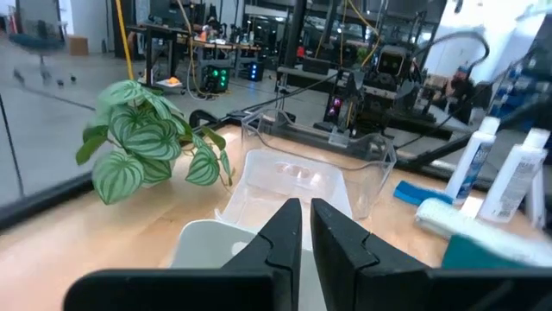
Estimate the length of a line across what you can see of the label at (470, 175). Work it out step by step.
Real size ≈ 12.3 cm
Endpoints: (460, 200), (486, 143)
Size in the image = √((486 − 460)² + (200 − 143)²) = 63 px
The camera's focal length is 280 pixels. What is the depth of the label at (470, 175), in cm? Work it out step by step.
Depth = focal length × real size ÷ size in the image = 280 × 12.3 ÷ 63 = 54.7 cm
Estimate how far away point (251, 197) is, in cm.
44.7
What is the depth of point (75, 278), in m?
0.27
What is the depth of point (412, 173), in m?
0.69
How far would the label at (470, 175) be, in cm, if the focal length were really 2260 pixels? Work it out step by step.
Depth = focal length × real size ÷ size in the image = 2260 × 12.3 ÷ 63 = 441.2 cm
